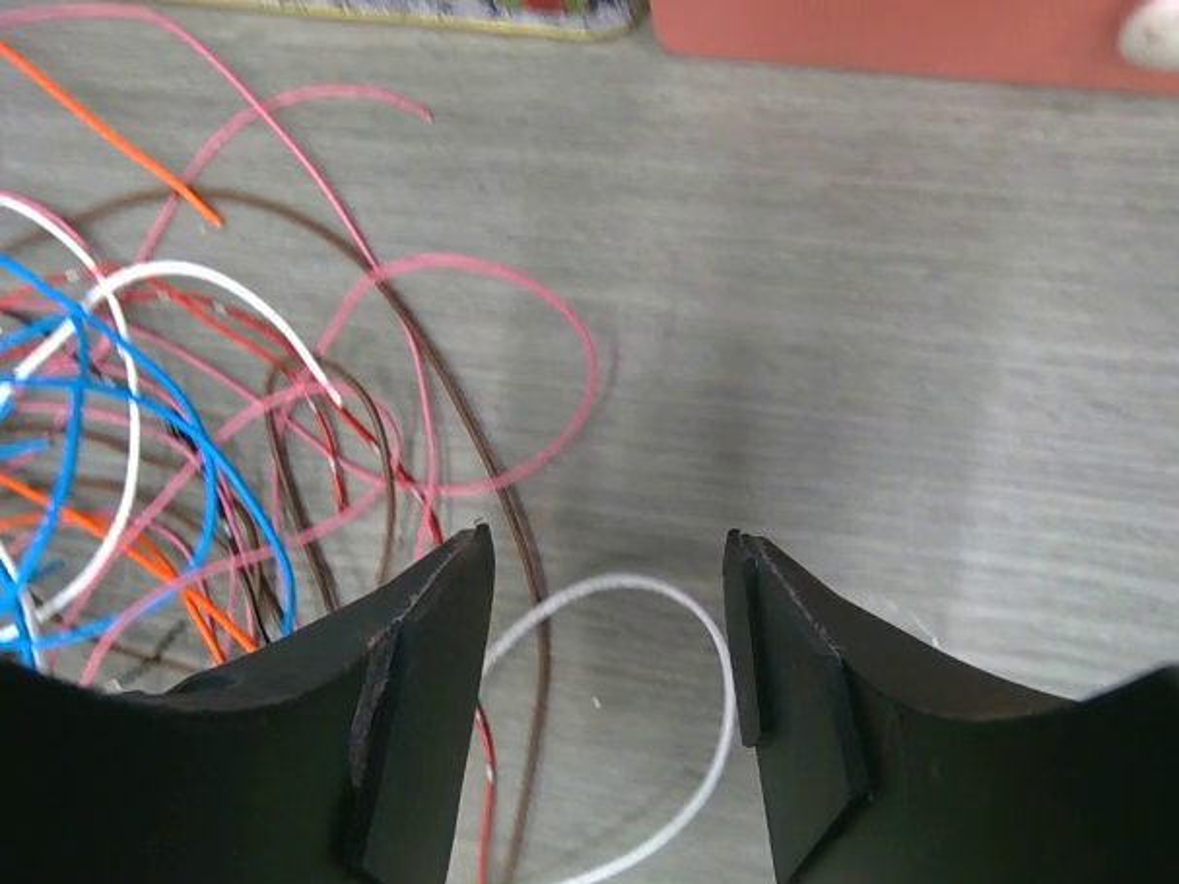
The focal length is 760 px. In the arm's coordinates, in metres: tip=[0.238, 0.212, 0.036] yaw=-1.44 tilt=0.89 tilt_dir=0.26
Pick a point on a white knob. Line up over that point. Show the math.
White knob: at (1168, 34)
Going straight down, the gripper lands at: (627, 547)
Offset right in the image ≈ 0.092 m
Offset up in the image ≈ 0.088 m
Image right, in the arm's axes = (cos(yaw), sin(yaw)) = (cos(-1.44), sin(-1.44)) = (0.130, -0.991)
Image up, in the arm's axes = (-sin(yaw), cos(yaw)) = (0.991, 0.130)
Move = offset right × image right + offset up × image up = 0.092 × (0.130, -0.991) + 0.088 × (0.991, 0.130) = (0.099, -0.080) m
Target = tip + move = (0.238, 0.212) + (0.099, -0.080) = (0.337, 0.132) m
Length of the move = √(0.099² + (-0.080)²) = 0.127 m
Lined up before the move (within 0.02 m)? 0.127 ≥ 0.02, so no
